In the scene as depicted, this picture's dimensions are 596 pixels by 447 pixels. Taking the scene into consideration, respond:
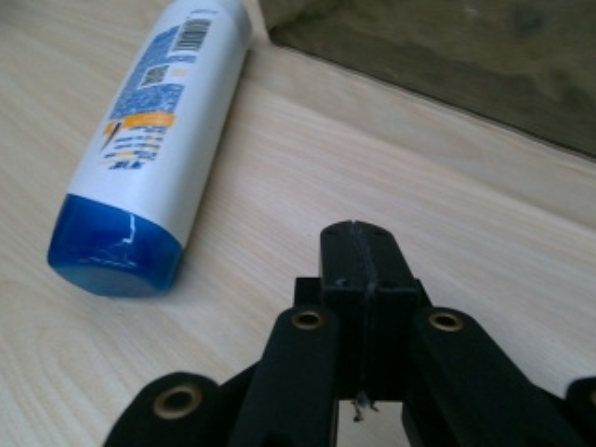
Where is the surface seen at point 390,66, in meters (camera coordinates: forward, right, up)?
(0.195, 0.045, 0.077)

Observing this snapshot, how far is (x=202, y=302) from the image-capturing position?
6.38 inches

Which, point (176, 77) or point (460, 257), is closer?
point (460, 257)

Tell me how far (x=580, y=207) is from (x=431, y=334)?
12.5 cm

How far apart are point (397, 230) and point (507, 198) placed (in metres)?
0.046

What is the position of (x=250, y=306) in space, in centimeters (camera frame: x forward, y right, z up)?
(15.7, -1.8, -3.2)

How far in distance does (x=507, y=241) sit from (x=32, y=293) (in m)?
0.200

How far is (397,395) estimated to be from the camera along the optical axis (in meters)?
0.076

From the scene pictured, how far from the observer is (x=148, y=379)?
0.492 ft

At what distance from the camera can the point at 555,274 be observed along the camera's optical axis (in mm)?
140

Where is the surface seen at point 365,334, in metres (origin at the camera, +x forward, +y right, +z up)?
(0.076, 0.013, -0.021)

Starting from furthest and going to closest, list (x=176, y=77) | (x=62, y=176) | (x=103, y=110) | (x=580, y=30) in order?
(x=103, y=110) → (x=62, y=176) → (x=176, y=77) → (x=580, y=30)

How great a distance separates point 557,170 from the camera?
16.1cm

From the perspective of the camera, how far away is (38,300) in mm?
178

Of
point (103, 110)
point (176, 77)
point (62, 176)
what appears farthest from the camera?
point (103, 110)

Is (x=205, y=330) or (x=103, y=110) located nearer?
(x=205, y=330)

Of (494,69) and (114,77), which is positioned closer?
(494,69)

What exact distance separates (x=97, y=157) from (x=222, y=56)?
0.264ft

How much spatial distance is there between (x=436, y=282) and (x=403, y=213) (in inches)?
1.27

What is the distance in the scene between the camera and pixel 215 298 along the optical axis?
16.2 cm

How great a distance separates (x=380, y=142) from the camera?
0.615ft

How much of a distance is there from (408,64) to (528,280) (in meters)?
0.109

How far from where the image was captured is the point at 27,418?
15.1 cm
